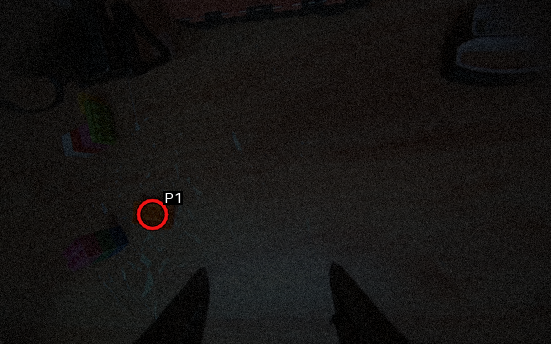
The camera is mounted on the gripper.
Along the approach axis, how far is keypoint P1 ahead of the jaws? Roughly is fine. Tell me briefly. 0.17 metres.
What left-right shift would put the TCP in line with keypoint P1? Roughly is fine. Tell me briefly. That's 0.18 metres to the left.
